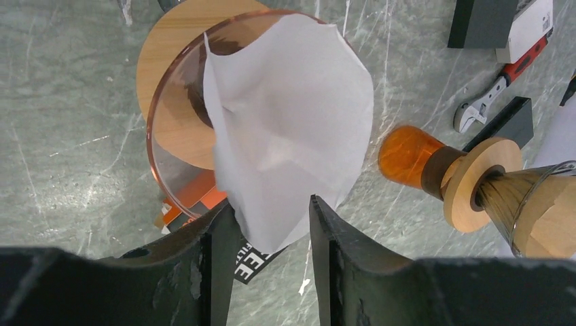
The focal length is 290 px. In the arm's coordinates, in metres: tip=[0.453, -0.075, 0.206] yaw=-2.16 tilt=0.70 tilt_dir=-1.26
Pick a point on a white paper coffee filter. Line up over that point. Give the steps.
White paper coffee filter: pixel (292, 130)
Going straight down, the gripper lands at: (270, 195)
Gap right in the image: about 0.013 m
Gap up in the image: about 0.033 m
Image right, in the arm's axes = (cos(yaw), sin(yaw)) = (cos(-2.16), sin(-2.16)) = (-0.556, -0.831)
Image up, in the arm's axes = (-sin(yaw), cos(yaw)) = (0.831, -0.556)
Move = gap right * image right + gap up * image up = 0.013 * (-0.556, -0.831) + 0.033 * (0.831, -0.556) = (0.020, -0.029) m
Target = tip + move = (0.453, -0.075) + (0.020, -0.029) = (0.473, -0.104) m
Distance to move = sqrt(0.020^2 + (-0.029)^2) = 0.035 m
Lined up before moving (within 0.02 m)? 0.035 >= 0.02, so no
